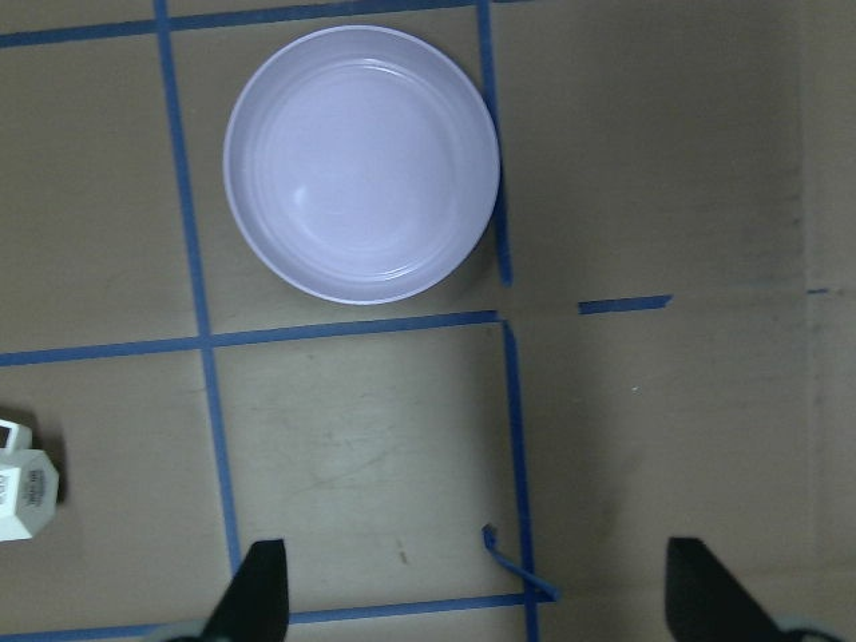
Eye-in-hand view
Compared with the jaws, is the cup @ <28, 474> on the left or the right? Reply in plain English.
To center on the cup @ <28, 474>, the arm must translate left.
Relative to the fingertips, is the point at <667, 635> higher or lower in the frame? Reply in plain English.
In the frame, the point at <667, 635> appears lower than the fingertips.
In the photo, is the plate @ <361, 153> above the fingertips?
Yes.
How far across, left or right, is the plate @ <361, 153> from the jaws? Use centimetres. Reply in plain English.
Centering the tool tip on the plate @ <361, 153> calls for a sideways translation of 6.6 cm to the left.
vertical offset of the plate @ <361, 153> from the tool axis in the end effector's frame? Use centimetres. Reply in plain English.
The up/down move of the end effector in its own frame that lines it up with the plate @ <361, 153> is 15.3 cm up.
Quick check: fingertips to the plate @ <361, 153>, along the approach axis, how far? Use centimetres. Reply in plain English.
Along the tool axis, the plate @ <361, 153> sits beyond the tool tip by 32.7 cm.
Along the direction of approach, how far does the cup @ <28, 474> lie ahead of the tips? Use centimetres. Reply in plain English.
In the gripper's forward direction, the gap from the tips to the cup @ <28, 474> measures 29.7 cm.
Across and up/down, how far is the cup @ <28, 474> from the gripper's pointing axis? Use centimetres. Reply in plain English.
To center the cup @ <28, 474> on the tool axis, the gripper moves 31.6 cm to the left and 8.8 cm down.
